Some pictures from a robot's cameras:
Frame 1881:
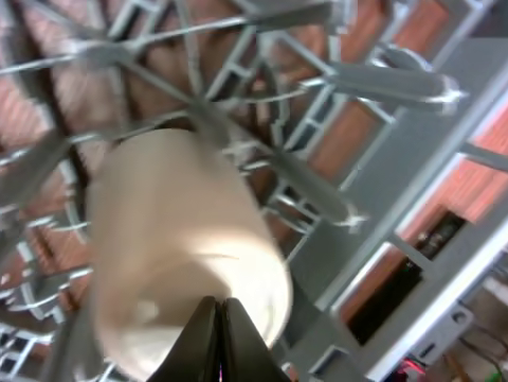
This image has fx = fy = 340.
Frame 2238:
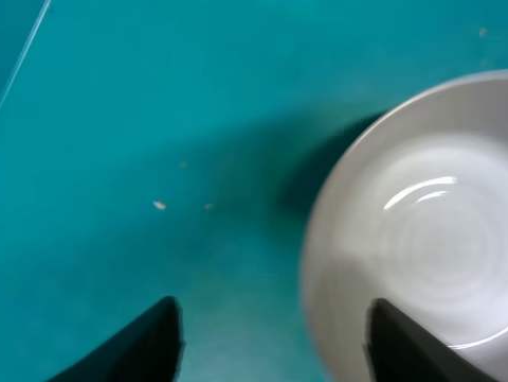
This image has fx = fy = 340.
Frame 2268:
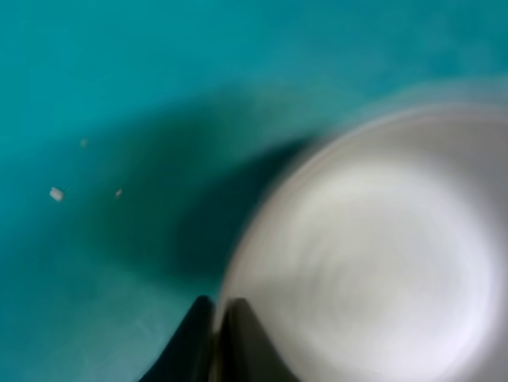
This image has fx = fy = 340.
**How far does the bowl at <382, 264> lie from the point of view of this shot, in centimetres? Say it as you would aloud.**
thirteen centimetres

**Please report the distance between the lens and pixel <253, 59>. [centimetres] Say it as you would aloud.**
twelve centimetres

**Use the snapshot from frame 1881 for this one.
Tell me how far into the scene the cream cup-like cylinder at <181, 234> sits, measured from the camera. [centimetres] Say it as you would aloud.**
ten centimetres

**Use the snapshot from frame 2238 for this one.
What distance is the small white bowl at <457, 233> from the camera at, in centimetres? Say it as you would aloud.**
fourteen centimetres

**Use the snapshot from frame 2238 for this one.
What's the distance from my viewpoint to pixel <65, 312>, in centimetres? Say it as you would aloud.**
seventeen centimetres

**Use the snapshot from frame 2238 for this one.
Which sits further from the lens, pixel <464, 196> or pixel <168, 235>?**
pixel <168, 235>

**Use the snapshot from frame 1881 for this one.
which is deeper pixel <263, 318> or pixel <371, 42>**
pixel <371, 42>

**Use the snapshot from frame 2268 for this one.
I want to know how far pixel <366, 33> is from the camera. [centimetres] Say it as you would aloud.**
thirteen centimetres

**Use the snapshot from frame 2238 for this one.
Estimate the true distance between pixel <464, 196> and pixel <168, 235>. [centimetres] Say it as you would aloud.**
thirteen centimetres

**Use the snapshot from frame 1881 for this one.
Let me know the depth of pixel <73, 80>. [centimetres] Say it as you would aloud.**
sixteen centimetres

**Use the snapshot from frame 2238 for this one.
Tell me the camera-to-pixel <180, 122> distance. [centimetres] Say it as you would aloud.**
sixteen centimetres

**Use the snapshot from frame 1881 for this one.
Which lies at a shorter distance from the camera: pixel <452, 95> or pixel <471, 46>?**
pixel <452, 95>

